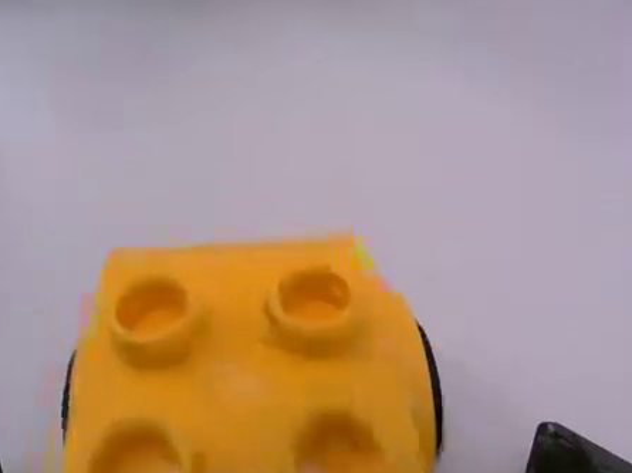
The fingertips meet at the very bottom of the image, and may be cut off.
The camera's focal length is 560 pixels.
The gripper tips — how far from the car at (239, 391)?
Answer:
0.029 m, roughly.
